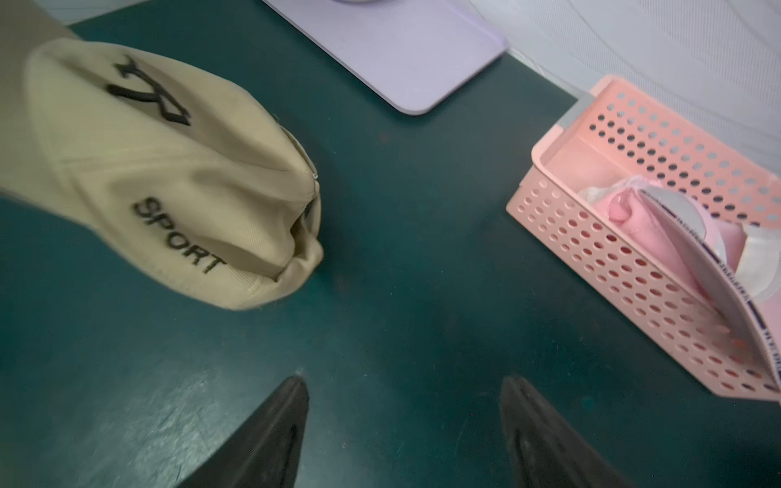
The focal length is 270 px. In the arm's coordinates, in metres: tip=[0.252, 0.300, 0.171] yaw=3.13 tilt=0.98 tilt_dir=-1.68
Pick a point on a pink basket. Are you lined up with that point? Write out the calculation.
Pink basket: pixel (619, 136)
Going straight down, the gripper lands at: (373, 399)
Offset right in the image ≈ 0.319 m
Offset up in the image ≈ 0.295 m
Image right, in the arm's axes = (cos(yaw), sin(yaw)) = (cos(3.13), sin(3.13)) = (-1.000, 0.012)
Image up, in the arm's axes = (-sin(yaw), cos(yaw)) = (-0.012, -1.000)
Move = offset right × image right + offset up × image up = 0.319 × (-1.000, 0.012) + 0.295 × (-0.012, -1.000) = (-0.323, -0.291) m
New position = tip + move = (0.252, 0.300) + (-0.323, -0.291) = (-0.071, 0.009) m
Distance to move = √((-0.323)² + (-0.291)²) = 0.435 m
Lined up (within 0.02 m)? 0.435 ≥ 0.02, so no
